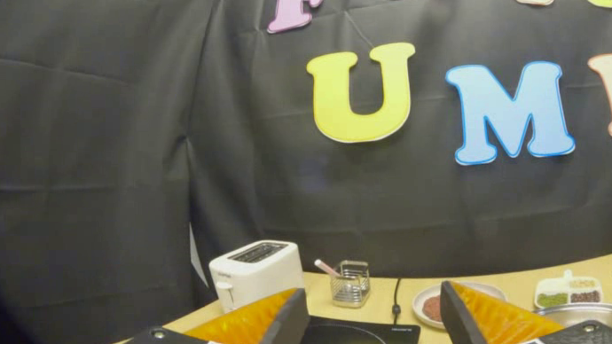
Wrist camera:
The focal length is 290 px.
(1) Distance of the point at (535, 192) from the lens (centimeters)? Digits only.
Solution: 61.0
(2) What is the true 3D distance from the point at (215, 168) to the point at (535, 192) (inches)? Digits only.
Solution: 42.7
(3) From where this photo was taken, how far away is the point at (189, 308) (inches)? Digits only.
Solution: 35.4
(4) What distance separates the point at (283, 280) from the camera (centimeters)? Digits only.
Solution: 64.1
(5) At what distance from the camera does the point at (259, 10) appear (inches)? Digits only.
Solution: 40.5
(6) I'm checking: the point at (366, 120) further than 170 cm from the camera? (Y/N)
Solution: N
